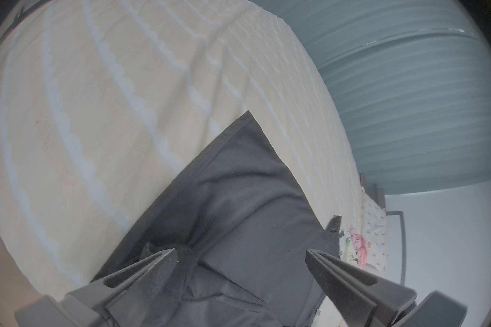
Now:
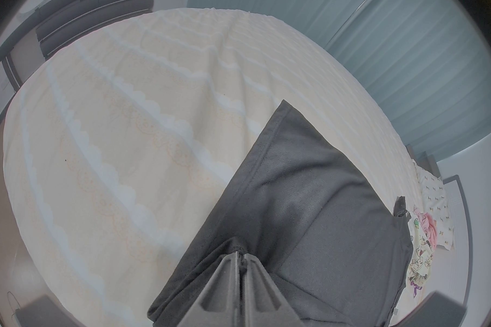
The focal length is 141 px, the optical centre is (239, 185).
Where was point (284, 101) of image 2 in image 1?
[248, 112]
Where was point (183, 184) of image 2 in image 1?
[139, 167]
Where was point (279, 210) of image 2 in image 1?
[215, 205]
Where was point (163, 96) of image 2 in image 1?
[140, 77]
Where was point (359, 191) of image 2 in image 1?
[294, 203]
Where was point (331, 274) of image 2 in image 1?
[253, 266]
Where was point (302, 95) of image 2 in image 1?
[271, 107]
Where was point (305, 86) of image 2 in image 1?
[278, 100]
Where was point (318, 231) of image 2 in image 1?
[247, 228]
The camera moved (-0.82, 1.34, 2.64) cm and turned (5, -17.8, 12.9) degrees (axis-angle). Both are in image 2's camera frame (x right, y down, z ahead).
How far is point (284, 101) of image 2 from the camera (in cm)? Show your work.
Same point in image 1: (248, 112)
Lens distortion: too large to triangulate
Depth by eye ≈ 16.5 cm
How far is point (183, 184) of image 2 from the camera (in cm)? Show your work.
Same point in image 1: (139, 167)
Lens distortion: too large to triangulate
Depth by eye ≈ 11.6 cm
